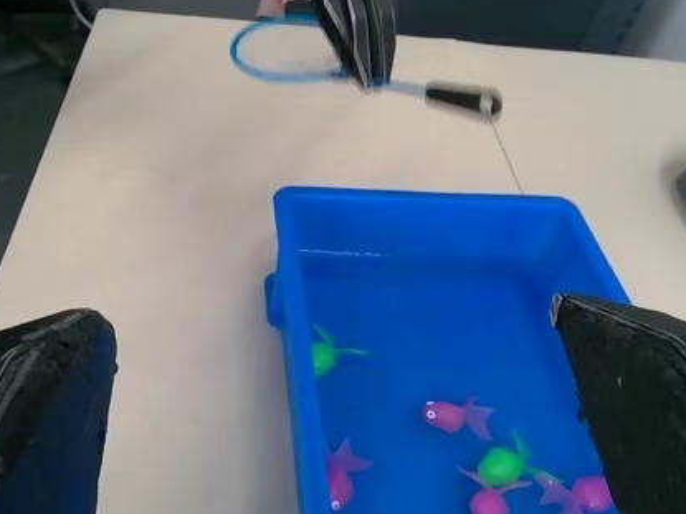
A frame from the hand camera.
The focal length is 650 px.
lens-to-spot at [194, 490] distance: 0.319 meters
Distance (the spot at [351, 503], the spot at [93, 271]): 0.216 meters
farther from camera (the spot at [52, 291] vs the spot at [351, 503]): the spot at [52, 291]
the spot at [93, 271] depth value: 0.405 meters
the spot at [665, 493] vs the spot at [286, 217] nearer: the spot at [665, 493]
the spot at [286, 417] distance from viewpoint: 0.352 meters
